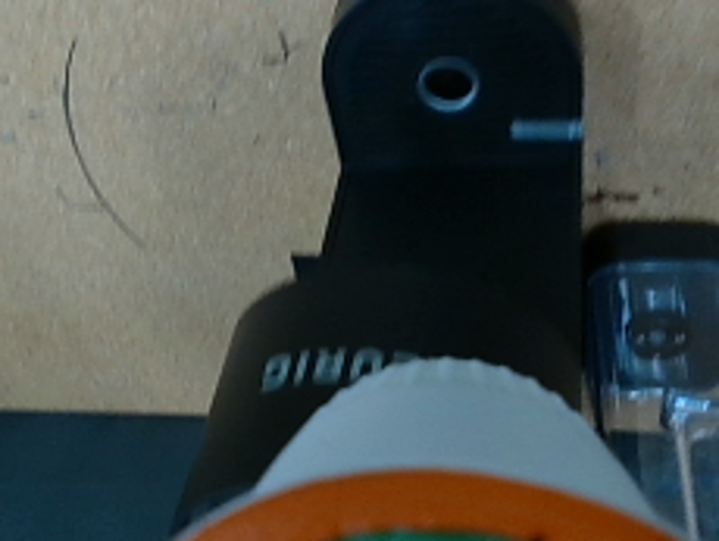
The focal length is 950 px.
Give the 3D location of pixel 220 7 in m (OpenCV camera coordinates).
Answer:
(-0.068, -0.128, 0.462)

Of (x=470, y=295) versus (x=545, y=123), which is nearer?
(x=470, y=295)

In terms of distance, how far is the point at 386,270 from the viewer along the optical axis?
0.285m

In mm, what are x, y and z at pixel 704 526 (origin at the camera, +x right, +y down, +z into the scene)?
(139, 103, 394)

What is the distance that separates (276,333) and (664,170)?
286 mm

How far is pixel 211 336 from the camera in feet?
2.203

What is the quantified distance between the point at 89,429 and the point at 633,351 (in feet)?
1.510

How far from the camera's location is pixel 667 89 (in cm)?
45.7

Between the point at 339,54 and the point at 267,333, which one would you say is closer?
the point at 267,333

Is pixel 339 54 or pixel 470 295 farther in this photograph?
pixel 339 54

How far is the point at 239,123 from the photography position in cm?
51.6

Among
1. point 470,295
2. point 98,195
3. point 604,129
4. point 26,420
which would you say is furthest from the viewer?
point 26,420

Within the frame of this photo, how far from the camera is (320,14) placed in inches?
17.94

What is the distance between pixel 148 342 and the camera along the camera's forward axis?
0.689 m

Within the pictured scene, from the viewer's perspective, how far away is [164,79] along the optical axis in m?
0.502

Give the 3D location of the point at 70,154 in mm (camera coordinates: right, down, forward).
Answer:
(-169, -68, 556)

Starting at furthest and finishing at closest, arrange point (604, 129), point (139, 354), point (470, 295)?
point (139, 354) → point (604, 129) → point (470, 295)

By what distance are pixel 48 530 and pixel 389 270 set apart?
0.520 meters

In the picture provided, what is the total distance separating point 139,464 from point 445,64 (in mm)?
441

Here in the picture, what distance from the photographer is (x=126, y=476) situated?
72.8cm

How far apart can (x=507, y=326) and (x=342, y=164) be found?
222 millimetres

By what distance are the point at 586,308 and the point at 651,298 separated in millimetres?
33

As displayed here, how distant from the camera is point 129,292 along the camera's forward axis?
2.122ft
